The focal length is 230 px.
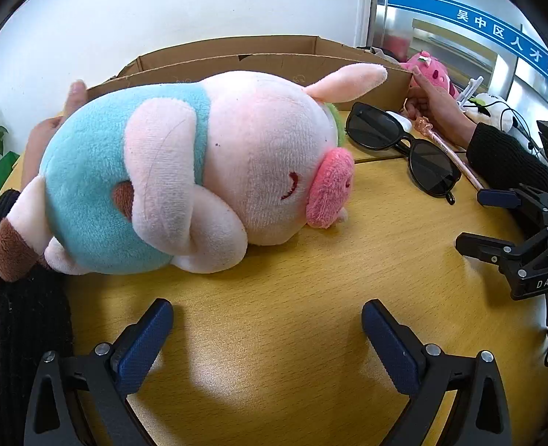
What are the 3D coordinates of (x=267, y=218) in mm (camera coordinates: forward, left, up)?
(104, 3, 2)

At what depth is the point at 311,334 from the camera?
106 millimetres

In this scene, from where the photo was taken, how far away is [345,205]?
16.3cm

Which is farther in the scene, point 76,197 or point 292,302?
point 292,302

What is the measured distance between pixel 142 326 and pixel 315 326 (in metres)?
0.085

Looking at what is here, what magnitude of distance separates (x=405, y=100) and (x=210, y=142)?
349mm

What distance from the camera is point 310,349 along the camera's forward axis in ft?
0.331

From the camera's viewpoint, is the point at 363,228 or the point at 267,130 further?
the point at 363,228

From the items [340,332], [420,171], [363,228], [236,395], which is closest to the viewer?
[236,395]

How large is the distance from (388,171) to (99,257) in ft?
0.763

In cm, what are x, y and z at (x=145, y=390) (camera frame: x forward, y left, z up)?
(7.9, 6.8, -8.7)

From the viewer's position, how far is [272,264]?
13.1cm

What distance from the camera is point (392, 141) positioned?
187 millimetres

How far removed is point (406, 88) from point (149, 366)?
414 mm

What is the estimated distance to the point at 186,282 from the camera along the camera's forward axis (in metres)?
0.121

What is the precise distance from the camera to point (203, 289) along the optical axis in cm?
11.9

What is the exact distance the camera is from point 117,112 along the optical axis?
0.207 feet

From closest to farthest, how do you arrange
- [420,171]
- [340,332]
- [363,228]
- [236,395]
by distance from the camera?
1. [236,395]
2. [340,332]
3. [363,228]
4. [420,171]

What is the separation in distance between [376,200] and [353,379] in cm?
13.2

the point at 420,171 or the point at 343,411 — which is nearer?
the point at 343,411

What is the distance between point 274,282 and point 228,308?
3.0cm

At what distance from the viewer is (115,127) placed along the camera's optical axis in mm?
63

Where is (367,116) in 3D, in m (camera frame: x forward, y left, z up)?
(0.200, -0.097, 0.111)
